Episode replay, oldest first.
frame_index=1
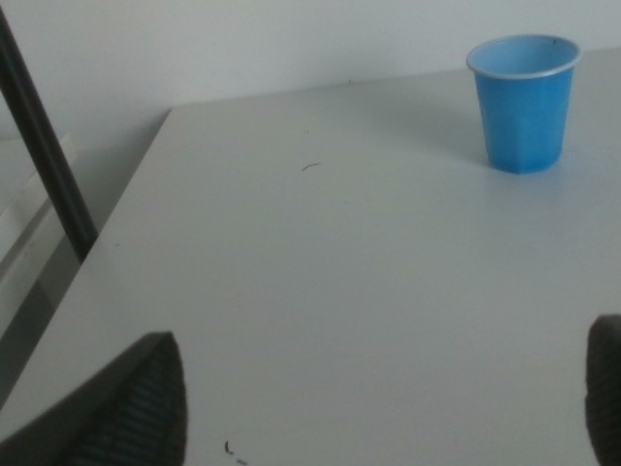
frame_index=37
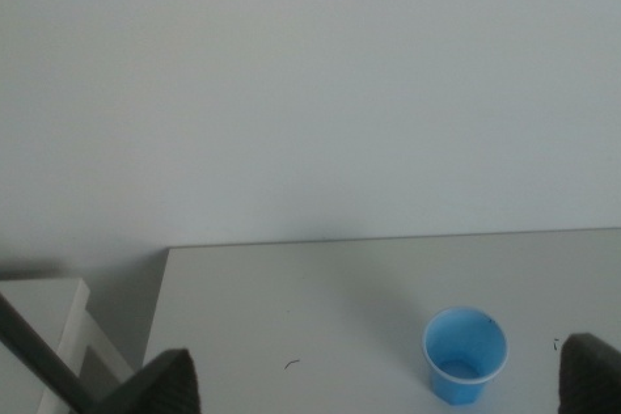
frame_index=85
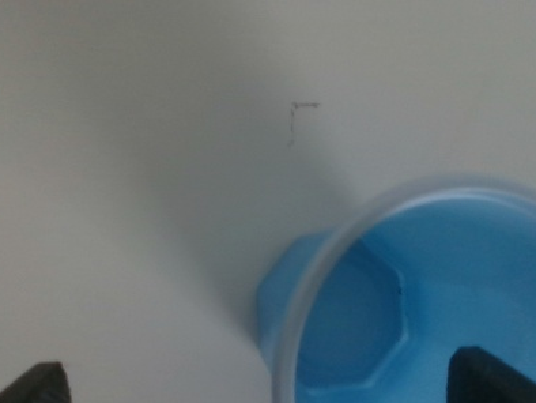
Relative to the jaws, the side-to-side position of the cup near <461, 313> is 0.055 m right.
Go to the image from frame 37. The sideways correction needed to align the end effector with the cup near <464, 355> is 0.088 m right.
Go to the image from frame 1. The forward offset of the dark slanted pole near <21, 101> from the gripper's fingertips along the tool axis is 0.303 m.
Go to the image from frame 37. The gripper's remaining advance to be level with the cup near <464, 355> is 0.369 m.
